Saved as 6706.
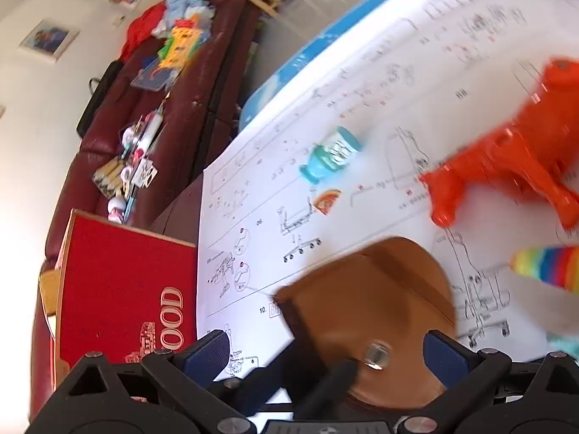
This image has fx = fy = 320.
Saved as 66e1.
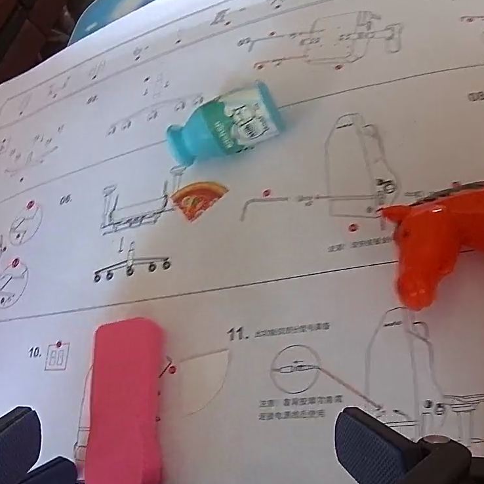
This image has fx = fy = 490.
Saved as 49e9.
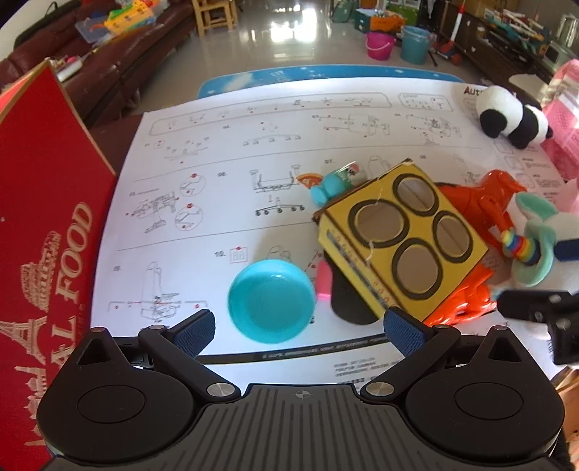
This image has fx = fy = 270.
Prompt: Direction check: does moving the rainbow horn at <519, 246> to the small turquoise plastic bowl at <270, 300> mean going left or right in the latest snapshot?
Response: left

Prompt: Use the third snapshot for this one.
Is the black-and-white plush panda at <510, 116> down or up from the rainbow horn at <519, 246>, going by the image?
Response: up

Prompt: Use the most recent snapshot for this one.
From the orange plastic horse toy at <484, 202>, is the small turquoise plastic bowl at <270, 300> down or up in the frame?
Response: down

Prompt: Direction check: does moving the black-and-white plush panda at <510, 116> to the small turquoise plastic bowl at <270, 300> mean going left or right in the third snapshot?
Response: left

